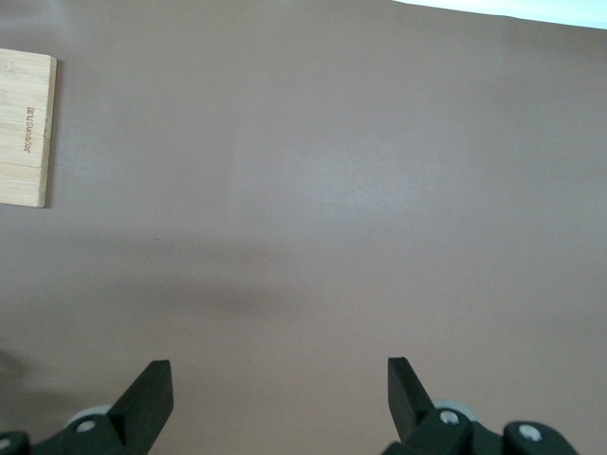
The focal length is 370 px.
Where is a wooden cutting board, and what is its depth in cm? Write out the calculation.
Position in the image: (26, 73)
Endpoints: (27, 53), (27, 205)
Apparent size = 205 - 53 = 152 px
Actual size ≈ 23.4 cm
Distance from the camera = focal length * actual size / apparent size = 370 * 23.4 / 152 = 57.0 cm
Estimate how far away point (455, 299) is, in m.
0.619
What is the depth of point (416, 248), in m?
0.614
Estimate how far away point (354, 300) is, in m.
0.613
